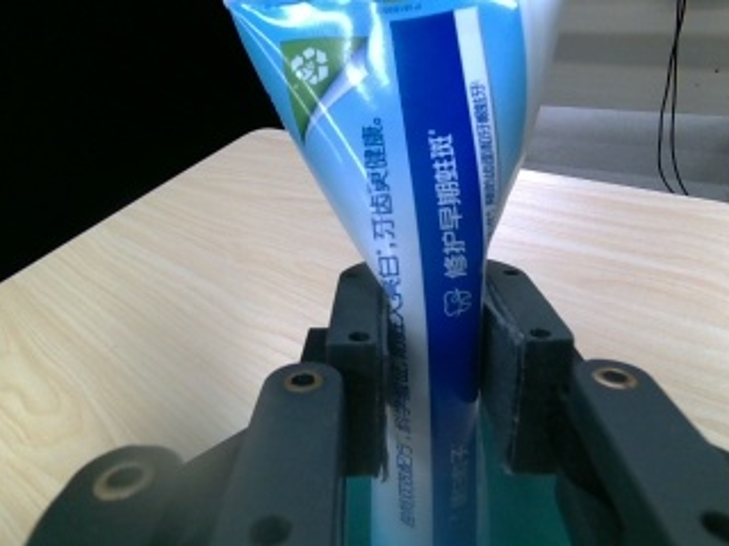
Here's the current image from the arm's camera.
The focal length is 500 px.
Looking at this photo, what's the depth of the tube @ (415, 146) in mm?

Roughly 80 millimeters

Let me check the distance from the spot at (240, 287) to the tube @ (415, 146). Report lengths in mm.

Roughly 307 millimeters

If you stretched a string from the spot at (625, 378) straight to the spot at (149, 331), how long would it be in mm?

Roughly 341 millimeters

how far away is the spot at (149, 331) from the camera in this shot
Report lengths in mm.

Roughly 353 millimeters

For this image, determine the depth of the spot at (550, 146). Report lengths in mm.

Roughly 1440 millimeters

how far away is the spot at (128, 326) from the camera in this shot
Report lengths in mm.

Roughly 363 millimeters

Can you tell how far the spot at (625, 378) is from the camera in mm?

Roughly 70 millimeters

